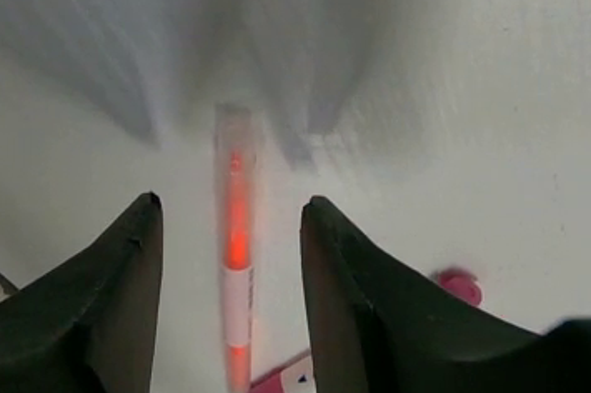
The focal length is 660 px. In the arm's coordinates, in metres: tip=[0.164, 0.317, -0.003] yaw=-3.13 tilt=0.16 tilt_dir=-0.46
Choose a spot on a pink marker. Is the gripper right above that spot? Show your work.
Pink marker: at (288, 385)
Spot straight below the gripper: (240, 157)
Gap right in the image ≈ 0.018 m
Gap up in the image ≈ -0.117 m
Image right, in the arm's axes = (cos(yaw), sin(yaw)) = (cos(-3.13), sin(-3.13)) = (-1.000, -0.012)
Image up, in the arm's axes = (-sin(yaw), cos(yaw)) = (0.012, -1.000)
Move = gap right · image right + gap up · image up = 0.018 · (-1.000, -0.012) + (-0.117) · (0.012, -1.000) = (-0.019, 0.117) m
New position = tip + move = (0.164, 0.317) + (-0.019, 0.117) = (0.145, 0.434) m
Length of the move = √((-0.019)² + 0.117²) = 0.119 m
Lined up (within 0.02 m)? 0.119 ≥ 0.02, so no
